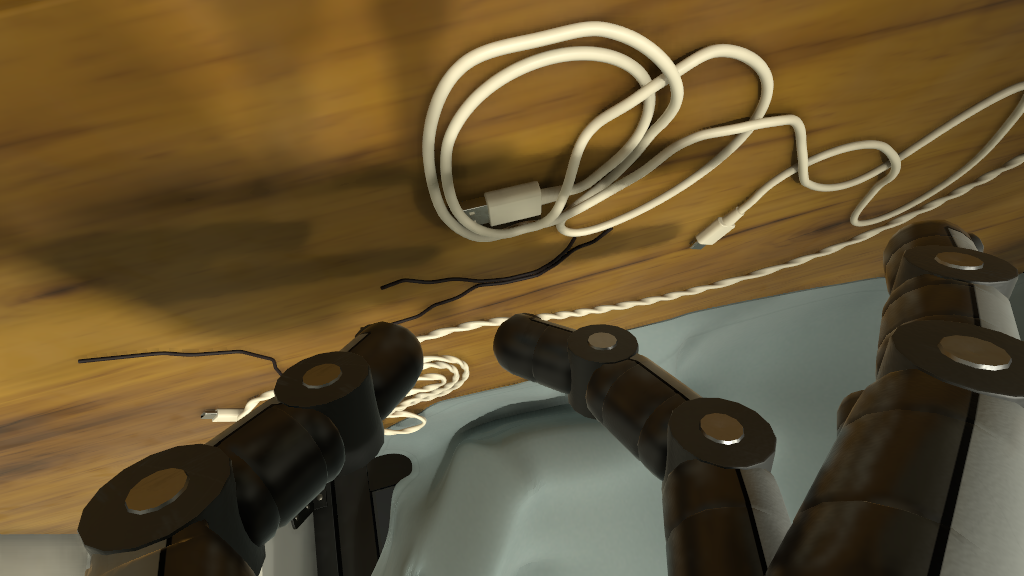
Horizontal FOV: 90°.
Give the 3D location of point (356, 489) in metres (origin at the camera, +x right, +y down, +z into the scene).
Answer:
(-0.204, 0.265, 0.672)

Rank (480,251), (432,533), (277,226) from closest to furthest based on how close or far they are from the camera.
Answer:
(277,226) < (480,251) < (432,533)

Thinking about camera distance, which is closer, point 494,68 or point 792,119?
point 494,68

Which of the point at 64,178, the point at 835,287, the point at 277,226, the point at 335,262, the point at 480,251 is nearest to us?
the point at 64,178

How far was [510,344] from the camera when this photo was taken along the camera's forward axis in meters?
0.125

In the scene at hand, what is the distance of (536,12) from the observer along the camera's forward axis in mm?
134

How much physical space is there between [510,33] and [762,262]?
0.857ft

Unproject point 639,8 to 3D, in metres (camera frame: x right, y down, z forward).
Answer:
(0.035, -0.077, 0.141)

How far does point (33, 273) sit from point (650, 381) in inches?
8.00

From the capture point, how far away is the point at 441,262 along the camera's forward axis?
233 mm

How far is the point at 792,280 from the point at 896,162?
15.2 centimetres

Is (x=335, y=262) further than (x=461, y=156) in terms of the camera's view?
Yes

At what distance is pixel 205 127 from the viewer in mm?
140

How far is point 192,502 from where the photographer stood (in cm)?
7.9

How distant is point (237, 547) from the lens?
85mm

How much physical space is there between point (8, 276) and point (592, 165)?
20.6 centimetres

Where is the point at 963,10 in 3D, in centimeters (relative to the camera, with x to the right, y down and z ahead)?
(15.3, -9.4, 17.4)

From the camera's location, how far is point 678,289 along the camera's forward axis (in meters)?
0.339

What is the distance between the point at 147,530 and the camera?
0.246ft

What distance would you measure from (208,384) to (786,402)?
48.9cm

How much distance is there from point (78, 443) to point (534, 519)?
311 mm

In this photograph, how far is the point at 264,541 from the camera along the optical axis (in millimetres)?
91

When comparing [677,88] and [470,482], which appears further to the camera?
[470,482]
